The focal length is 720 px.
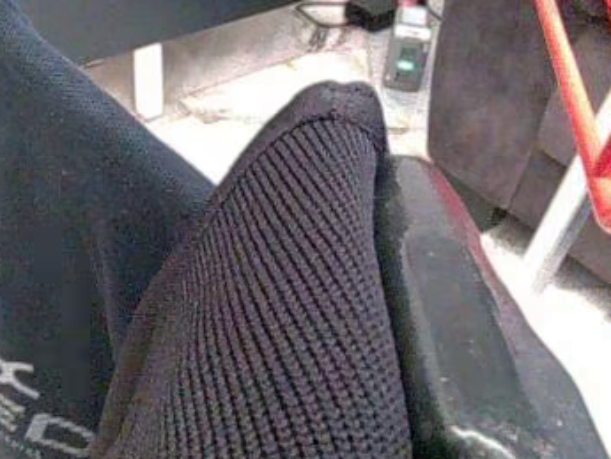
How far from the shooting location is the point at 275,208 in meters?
0.073

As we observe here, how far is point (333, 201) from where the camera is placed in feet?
0.240

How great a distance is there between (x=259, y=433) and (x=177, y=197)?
0.262ft

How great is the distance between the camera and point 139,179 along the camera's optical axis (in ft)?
0.446

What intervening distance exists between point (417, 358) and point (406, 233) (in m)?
0.016

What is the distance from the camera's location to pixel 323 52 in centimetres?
161.4

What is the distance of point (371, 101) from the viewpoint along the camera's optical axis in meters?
0.093

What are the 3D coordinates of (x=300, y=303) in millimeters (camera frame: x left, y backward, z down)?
(1, -63, 7)

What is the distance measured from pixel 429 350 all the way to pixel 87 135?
0.098 meters

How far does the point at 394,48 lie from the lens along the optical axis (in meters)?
1.457

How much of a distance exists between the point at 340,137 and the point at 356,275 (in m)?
0.022

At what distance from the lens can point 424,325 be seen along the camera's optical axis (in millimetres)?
65

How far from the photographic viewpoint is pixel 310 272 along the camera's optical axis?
6.6cm

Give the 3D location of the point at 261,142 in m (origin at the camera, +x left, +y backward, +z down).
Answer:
(0.005, -0.086, -0.010)

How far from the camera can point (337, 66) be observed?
1.577 m

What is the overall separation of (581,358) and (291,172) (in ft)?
3.515

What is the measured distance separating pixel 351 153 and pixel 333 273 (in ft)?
0.067

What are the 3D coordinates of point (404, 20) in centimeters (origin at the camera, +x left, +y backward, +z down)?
(-20.0, -149.9, -42.8)
